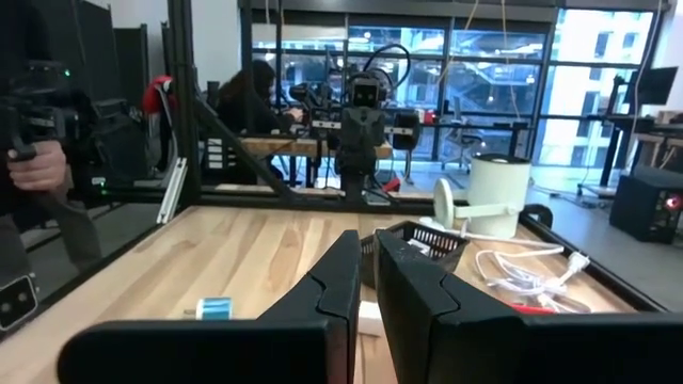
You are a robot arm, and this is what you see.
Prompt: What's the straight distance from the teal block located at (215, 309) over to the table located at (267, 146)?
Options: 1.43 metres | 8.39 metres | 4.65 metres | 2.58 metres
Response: 1.43 metres

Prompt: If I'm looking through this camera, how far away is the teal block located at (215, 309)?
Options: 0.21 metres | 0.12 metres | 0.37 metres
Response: 0.37 metres

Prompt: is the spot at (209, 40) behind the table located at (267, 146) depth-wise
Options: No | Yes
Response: Yes

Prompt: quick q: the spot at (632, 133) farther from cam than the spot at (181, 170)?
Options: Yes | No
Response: Yes

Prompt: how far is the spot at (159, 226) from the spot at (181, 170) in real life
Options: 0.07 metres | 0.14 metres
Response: 0.14 metres

